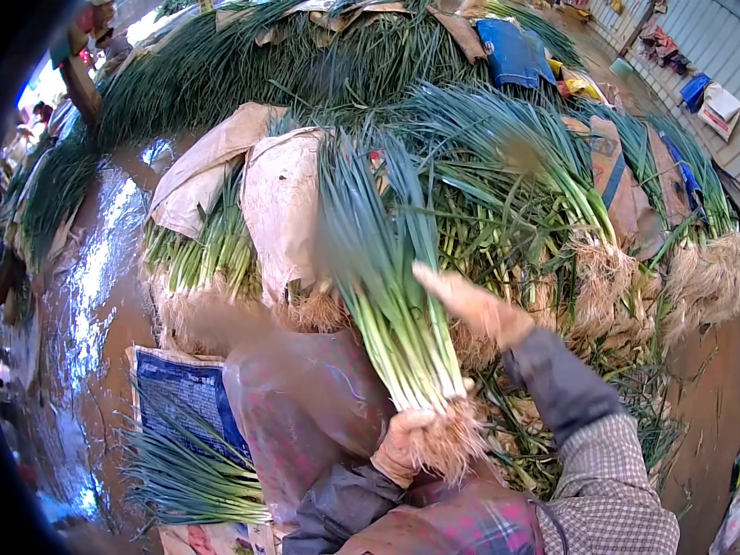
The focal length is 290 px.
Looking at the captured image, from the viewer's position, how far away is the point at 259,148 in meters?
0.740

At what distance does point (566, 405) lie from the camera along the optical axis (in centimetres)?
25.3

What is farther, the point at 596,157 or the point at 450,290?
the point at 596,157

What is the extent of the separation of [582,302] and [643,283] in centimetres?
27.3

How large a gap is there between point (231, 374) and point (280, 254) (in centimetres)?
26.5

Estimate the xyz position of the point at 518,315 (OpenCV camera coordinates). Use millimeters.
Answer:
(192, 49, 334)

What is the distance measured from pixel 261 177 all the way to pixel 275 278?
0.300 metres

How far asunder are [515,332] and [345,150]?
64.4cm

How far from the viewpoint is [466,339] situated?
51.3cm

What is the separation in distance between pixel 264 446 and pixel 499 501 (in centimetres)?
29.7

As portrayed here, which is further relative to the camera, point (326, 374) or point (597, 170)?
point (597, 170)

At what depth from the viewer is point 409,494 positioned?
1.105 feet

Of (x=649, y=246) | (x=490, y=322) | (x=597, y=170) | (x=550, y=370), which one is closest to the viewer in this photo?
(x=550, y=370)

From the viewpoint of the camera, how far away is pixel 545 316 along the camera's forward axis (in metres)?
0.487

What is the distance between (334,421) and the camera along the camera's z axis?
13.84 inches

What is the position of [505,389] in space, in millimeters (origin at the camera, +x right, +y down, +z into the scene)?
(378, 319, 700)

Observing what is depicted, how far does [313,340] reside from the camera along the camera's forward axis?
1.310ft

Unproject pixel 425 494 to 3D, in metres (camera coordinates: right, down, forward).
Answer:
(0.069, 0.319, 0.323)

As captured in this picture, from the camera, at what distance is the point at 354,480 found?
0.303 metres

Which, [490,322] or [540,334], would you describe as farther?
[490,322]

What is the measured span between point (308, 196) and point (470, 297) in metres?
0.440

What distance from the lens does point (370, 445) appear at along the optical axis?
0.353m

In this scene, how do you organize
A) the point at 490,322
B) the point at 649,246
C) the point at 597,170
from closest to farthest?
1. the point at 490,322
2. the point at 649,246
3. the point at 597,170
